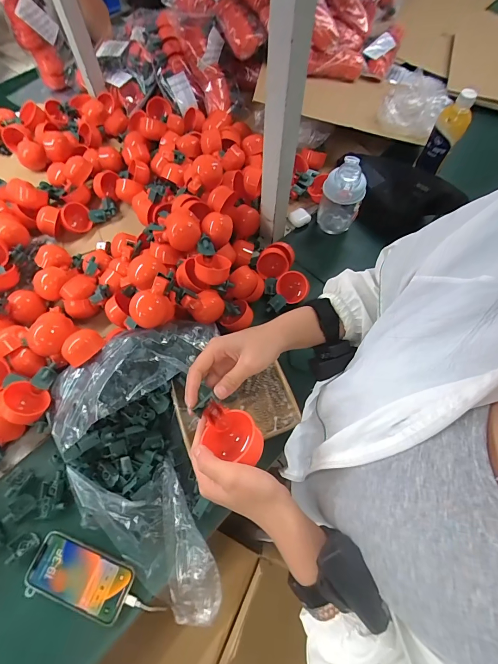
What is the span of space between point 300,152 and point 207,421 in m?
0.71

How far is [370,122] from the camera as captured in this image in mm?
788

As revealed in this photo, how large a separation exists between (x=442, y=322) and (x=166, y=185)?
26.95 inches

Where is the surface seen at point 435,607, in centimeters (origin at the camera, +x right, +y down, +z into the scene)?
(11.4, 16.8, 20.6)

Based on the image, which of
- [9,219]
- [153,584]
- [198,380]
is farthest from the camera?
[9,219]

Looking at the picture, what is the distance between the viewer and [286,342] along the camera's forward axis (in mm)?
398

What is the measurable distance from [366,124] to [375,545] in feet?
2.77

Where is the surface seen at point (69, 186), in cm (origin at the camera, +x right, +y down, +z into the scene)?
(-40.3, -32.6, 76.0)

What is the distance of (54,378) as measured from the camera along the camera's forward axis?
1.802 ft

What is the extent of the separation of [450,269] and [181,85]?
2.875ft

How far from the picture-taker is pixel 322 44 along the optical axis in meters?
0.87

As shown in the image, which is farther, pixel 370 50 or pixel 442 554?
pixel 370 50

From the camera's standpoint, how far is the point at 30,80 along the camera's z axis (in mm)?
930

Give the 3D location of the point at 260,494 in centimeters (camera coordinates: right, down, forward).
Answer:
(1.1, 14.6, 30.5)

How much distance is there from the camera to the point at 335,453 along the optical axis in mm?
338

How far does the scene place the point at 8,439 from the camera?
55.2 cm

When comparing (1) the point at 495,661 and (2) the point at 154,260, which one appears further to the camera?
(2) the point at 154,260

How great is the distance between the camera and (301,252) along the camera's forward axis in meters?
0.74

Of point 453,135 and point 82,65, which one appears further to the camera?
point 82,65

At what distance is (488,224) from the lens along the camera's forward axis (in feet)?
0.82

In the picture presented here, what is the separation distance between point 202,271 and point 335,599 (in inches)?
18.03

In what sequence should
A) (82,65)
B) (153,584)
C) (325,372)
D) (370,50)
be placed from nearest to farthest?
1. (325,372)
2. (153,584)
3. (82,65)
4. (370,50)

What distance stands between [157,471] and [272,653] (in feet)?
1.35
